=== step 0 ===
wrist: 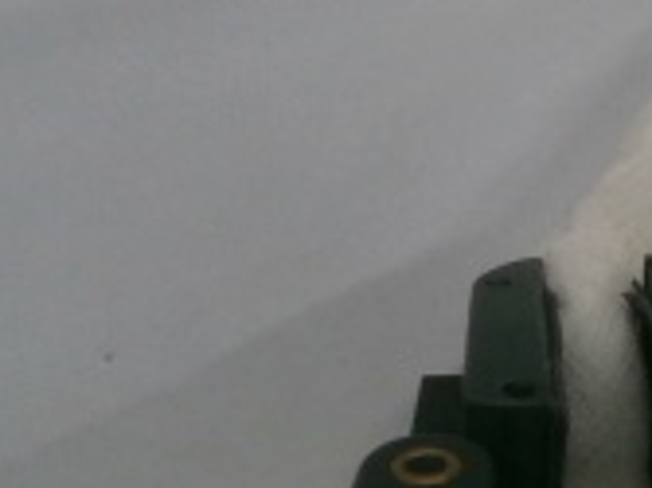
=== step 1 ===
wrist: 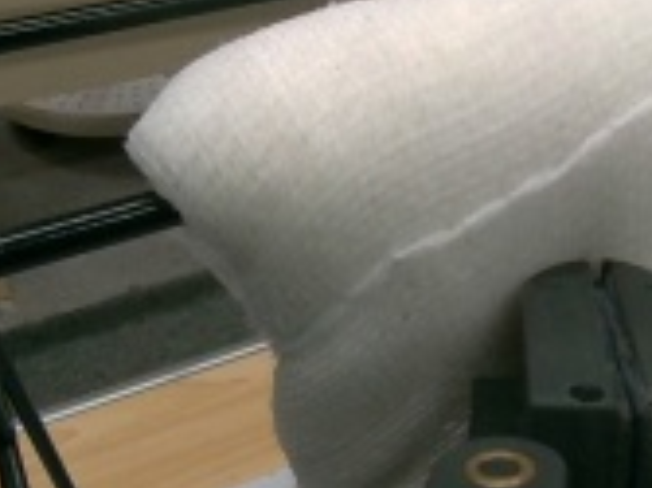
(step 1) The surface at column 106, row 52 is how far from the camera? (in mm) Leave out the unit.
1365
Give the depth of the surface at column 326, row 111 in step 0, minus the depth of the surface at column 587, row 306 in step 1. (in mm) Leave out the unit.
48
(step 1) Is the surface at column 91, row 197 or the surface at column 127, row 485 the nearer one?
surface at column 127, row 485
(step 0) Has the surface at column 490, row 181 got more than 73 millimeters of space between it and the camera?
Yep
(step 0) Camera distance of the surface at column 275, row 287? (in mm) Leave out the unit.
118
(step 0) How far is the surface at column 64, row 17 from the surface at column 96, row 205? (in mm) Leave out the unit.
34
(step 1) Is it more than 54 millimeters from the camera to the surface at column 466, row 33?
Yep
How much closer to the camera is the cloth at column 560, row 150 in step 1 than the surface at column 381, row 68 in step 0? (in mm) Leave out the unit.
52
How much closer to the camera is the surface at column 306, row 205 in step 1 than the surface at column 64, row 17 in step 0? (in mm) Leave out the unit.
63
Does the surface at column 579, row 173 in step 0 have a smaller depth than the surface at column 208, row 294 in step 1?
Yep
